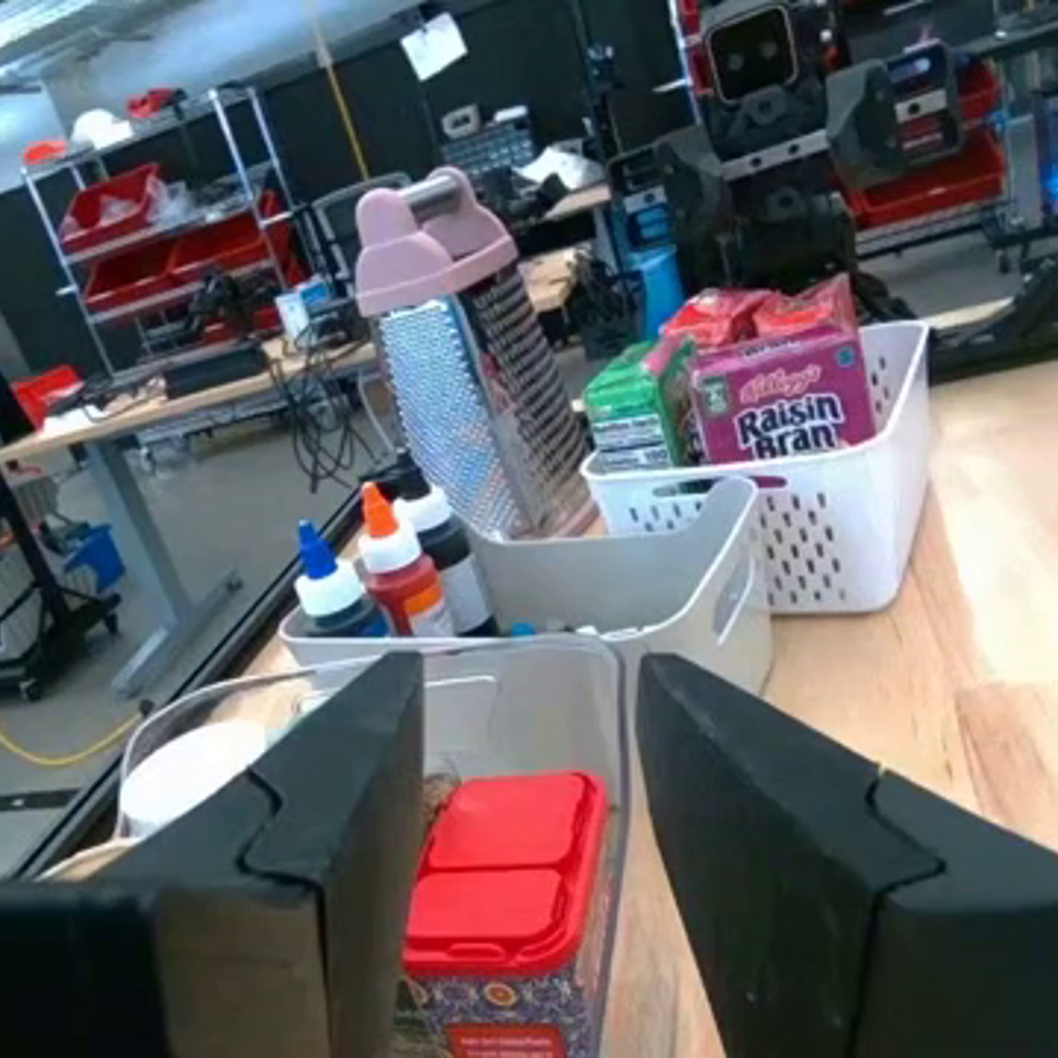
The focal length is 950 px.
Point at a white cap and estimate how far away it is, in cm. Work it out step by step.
Location: (216, 750)
Edges: (122, 814), (256, 724)
Size in pixels = sqrt((256 - 122)^2 + (814 - 724)^2) = 161 px
True size ≈ 4.5 cm
Distance = focal length * true size / size in pixels = 950 * 4.5 / 161 = 26.6 cm
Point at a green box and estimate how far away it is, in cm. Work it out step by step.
Location: (633, 395)
Edges: (586, 402), (689, 402)
Size in pixels = 689 - 586 = 103 px
True size ≈ 5.0 cm
Distance = focal length * true size / size in pixels = 950 * 5.0 / 103 = 46.1 cm
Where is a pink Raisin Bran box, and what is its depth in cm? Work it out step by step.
Location: (777, 392)
Edges: (694, 414), (864, 380)
Size in pixels = sqrt((864 - 694)^2 + (414 - 380)^2) = 173 px
True size ≈ 7.7 cm
Distance = focal length * true size / size in pixels = 950 * 7.7 / 173 = 42.3 cm
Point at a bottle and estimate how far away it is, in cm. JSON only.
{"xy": [398, 571], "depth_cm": 44.6}
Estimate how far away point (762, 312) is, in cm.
50.4
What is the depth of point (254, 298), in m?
2.99
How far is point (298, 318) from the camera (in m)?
2.47
